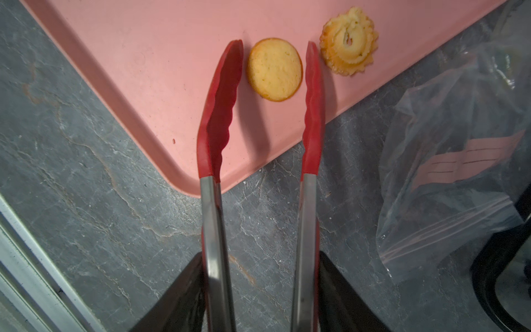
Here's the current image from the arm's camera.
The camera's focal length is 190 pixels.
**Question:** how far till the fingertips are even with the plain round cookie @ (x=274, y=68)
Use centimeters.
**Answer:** Roughly 8.8cm

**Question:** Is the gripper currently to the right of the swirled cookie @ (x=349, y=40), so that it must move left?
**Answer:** No

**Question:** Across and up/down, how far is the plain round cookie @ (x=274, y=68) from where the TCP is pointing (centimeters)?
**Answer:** Right: 0.8cm; up: 8.3cm

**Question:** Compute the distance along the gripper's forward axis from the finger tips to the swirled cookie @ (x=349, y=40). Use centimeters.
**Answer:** Roughly 9.8cm

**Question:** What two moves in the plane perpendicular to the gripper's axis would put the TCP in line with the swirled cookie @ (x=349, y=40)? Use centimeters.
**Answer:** Right: 6.4cm; up: 10.1cm

